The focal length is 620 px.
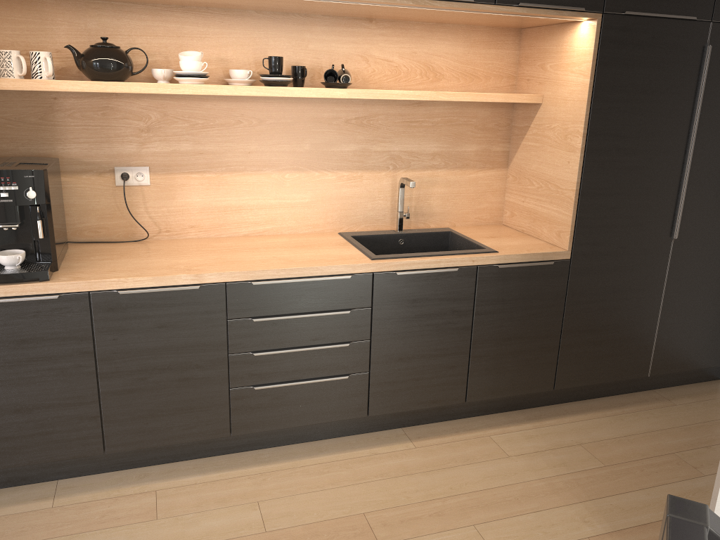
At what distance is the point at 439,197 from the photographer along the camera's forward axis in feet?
10.9

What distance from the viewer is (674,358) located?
11.1ft

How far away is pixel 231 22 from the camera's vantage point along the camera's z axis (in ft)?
9.05

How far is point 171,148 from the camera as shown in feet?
9.27

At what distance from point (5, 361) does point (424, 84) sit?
2219mm

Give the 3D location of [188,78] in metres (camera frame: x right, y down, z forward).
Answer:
(-0.70, -0.78, 2.54)

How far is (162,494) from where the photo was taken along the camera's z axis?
8.07ft

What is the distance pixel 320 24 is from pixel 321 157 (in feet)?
1.98

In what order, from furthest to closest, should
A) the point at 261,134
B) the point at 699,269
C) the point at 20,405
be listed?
1. the point at 699,269
2. the point at 261,134
3. the point at 20,405

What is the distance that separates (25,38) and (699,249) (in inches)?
130

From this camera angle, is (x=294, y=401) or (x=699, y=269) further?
(x=699, y=269)

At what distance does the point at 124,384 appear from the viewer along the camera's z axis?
8.05 ft

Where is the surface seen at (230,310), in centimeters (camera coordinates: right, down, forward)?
(-52, 16, 251)

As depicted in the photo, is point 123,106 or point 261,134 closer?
point 123,106

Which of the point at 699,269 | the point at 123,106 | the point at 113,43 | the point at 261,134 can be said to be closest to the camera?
the point at 113,43

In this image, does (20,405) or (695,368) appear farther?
(695,368)

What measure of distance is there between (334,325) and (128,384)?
0.86m

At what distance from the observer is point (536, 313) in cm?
300

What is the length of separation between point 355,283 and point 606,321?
1.38 metres

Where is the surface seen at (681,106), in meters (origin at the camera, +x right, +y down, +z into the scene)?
(1.51, -0.77, 2.93)

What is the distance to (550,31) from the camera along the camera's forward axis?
9.75 feet

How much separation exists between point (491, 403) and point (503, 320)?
1.55 ft

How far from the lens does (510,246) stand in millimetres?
3004
